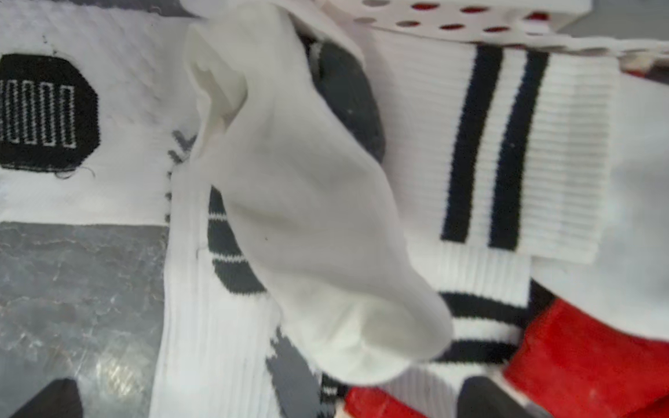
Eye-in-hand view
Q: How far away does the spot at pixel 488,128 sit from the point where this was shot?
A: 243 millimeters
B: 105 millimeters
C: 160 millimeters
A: C: 160 millimeters
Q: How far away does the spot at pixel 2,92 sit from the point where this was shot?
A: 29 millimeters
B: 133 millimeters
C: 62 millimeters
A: B: 133 millimeters
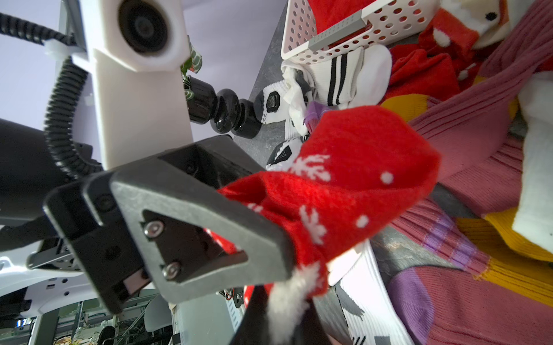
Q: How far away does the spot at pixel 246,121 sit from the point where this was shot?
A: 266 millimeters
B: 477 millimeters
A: B: 477 millimeters
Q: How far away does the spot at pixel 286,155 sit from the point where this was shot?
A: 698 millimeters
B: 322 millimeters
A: B: 322 millimeters
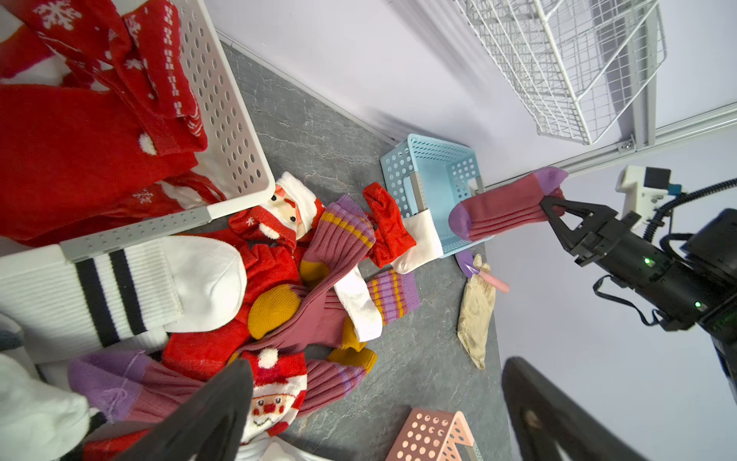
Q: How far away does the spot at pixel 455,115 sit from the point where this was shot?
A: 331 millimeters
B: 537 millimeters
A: B: 537 millimeters
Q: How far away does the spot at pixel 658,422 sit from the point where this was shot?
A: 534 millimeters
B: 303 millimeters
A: A: 534 millimeters
